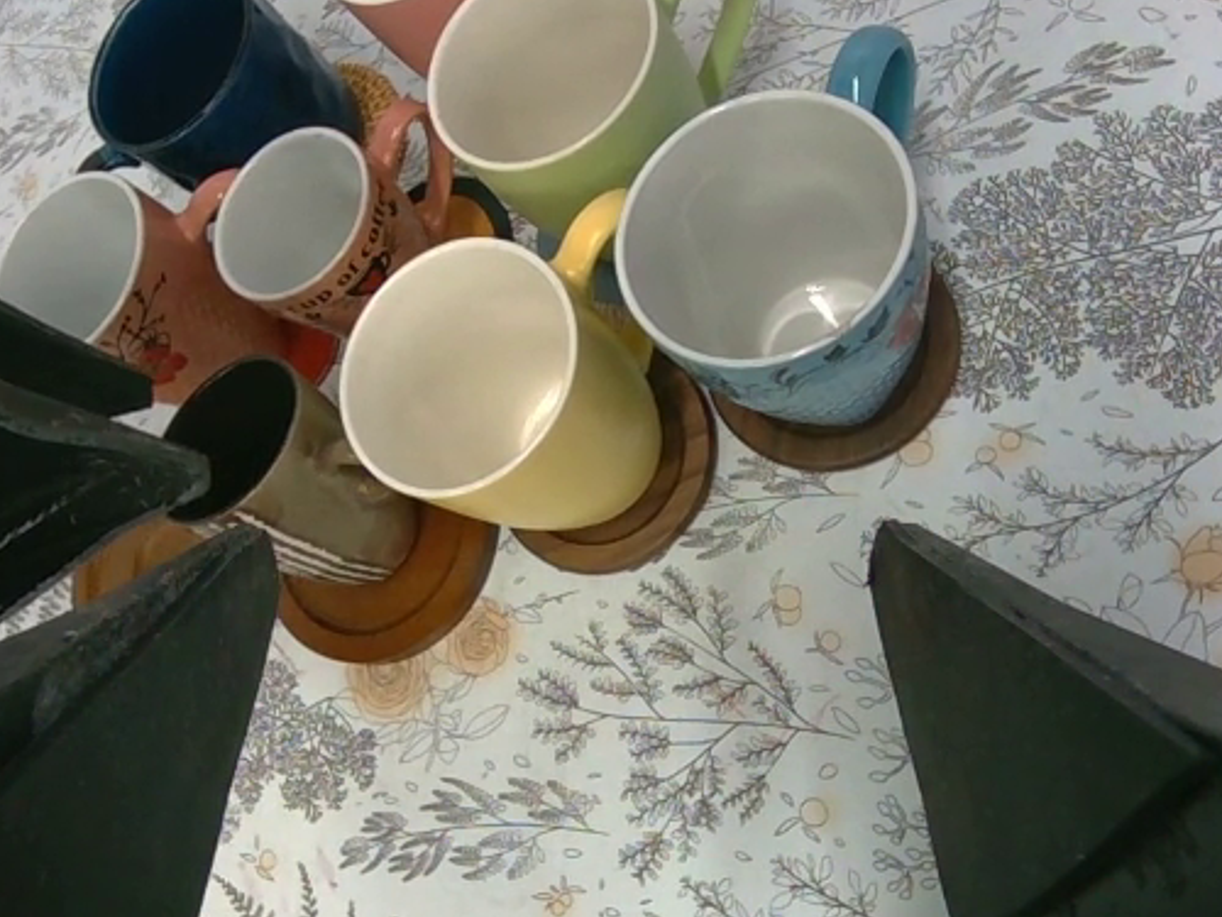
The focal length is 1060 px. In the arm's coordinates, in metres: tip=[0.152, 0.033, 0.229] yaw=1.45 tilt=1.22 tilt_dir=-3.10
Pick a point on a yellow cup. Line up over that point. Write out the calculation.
Yellow cup: pixel (492, 385)
Spot straight below the gripper: (864, 665)
Error right in the image ≈ -0.116 m
Error up in the image ≈ 0.100 m
Image right, in the arm's axes = (cos(yaw), sin(yaw)) = (cos(1.45), sin(1.45)) = (0.121, 0.993)
Image up, in the arm's axes = (-sin(yaw), cos(yaw)) = (-0.993, 0.121)
Move = error right × image right + error up × image up = -0.116 × (0.121, 0.993) + 0.100 × (-0.993, 0.121) = (-0.113, -0.103) m
New position = tip + move = (0.152, 0.033) + (-0.113, -0.103) = (0.039, -0.070) m
Distance to move = √((-0.113)² + (-0.103)²) = 0.153 m
Lined up before moving (within 0.02 m)? 0.153 ≥ 0.02, so no
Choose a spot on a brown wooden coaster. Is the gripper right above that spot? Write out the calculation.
Brown wooden coaster: pixel (807, 446)
Spot straight below the gripper: (864, 665)
Error right in the image ≈ -0.012 m
Error up in the image ≈ 0.074 m
Image right, in the arm's axes = (cos(yaw), sin(yaw)) = (cos(1.45), sin(1.45)) = (0.121, 0.993)
Image up, in the arm's axes = (-sin(yaw), cos(yaw)) = (-0.993, 0.121)
Move = error right × image right + error up × image up = -0.012 × (0.121, 0.993) + 0.074 × (-0.993, 0.121) = (-0.075, -0.003) m
New position = tip + move = (0.152, 0.033) + (-0.075, -0.003) = (0.077, 0.030) m
Distance to move = √((-0.075)² + (-0.003)²) = 0.075 m
Lined up (within 0.02 m)? 0.075 ≥ 0.02, so no
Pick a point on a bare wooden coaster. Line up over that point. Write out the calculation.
Bare wooden coaster: pixel (362, 622)
Spot straight below the gripper: (864, 665)
Error right in the image ≈ -0.191 m
Error up in the image ≈ 0.023 m
Image right, in the arm's axes = (cos(yaw), sin(yaw)) = (cos(1.45), sin(1.45)) = (0.121, 0.993)
Image up, in the arm's axes = (-sin(yaw), cos(yaw)) = (-0.993, 0.121)
Move = error right × image right + error up × image up = -0.191 × (0.121, 0.993) + 0.023 × (-0.993, 0.121) = (-0.046, -0.187) m
New position = tip + move = (0.152, 0.033) + (-0.046, -0.187) = (0.106, -0.154) m
Distance to move = √((-0.046)² + (-0.187)²) = 0.193 m
Lined up before moving (within 0.02 m)? 0.193 ≥ 0.02, so no
